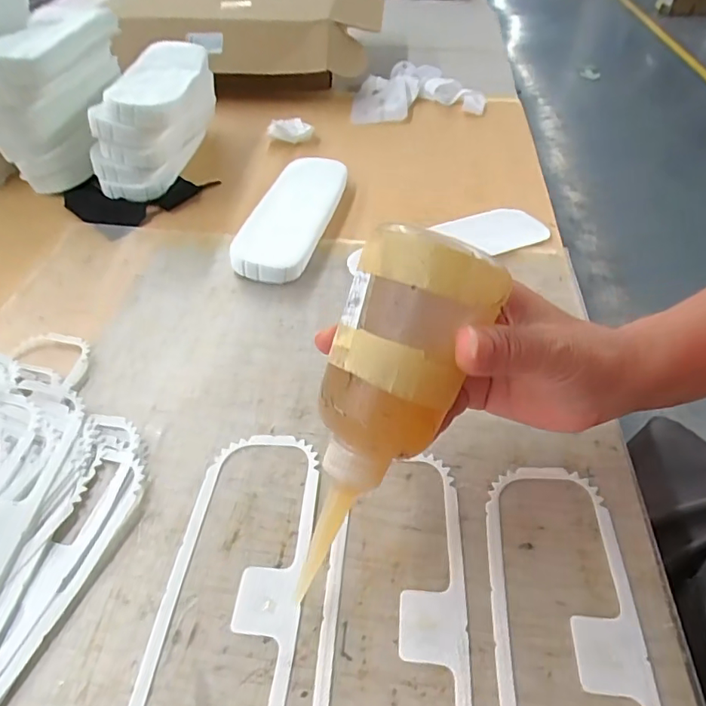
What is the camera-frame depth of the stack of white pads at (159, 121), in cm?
55.6
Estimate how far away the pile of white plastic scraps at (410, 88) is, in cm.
71.4
